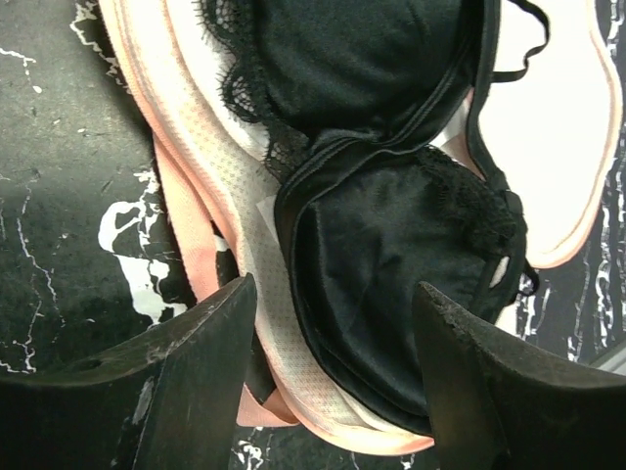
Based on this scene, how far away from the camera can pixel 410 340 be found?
210 millimetres

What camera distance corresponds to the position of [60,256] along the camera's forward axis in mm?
158

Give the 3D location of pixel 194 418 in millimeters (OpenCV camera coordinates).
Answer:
(-24, 37, 86)

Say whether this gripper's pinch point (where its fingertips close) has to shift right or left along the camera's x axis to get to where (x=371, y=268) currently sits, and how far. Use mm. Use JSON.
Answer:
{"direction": "right", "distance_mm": 22}

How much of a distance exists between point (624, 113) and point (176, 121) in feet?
1.397

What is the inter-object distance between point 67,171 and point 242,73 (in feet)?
0.237

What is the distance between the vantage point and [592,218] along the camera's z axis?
1.157 ft

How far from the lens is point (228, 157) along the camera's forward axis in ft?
0.565

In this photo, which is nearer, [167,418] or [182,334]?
[167,418]

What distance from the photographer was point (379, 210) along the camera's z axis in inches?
7.61

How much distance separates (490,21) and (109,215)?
193mm

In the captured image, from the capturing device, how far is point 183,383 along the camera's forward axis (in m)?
0.081

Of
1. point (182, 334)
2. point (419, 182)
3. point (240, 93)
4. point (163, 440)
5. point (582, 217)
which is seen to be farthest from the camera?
point (582, 217)

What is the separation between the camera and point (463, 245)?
0.728ft

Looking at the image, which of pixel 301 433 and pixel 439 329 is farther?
pixel 301 433

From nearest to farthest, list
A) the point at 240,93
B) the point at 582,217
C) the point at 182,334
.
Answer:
the point at 182,334
the point at 240,93
the point at 582,217

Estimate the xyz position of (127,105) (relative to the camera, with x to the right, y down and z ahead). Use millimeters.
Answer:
(-70, -49, 165)

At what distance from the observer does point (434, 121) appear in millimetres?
203

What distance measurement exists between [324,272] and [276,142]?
2.19 inches

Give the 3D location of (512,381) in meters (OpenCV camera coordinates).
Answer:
(0.030, 0.022, 0.062)

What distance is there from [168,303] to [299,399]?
2.74 inches

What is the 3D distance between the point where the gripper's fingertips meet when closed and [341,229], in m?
0.036

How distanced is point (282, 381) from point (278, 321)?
26mm

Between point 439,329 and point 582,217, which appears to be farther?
point 582,217

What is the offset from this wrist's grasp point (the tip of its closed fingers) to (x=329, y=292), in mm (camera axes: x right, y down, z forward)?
(0, 3, 25)

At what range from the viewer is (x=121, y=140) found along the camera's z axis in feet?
0.541

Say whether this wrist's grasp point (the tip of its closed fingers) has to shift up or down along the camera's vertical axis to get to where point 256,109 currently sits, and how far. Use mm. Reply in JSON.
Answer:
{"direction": "up", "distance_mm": 69}
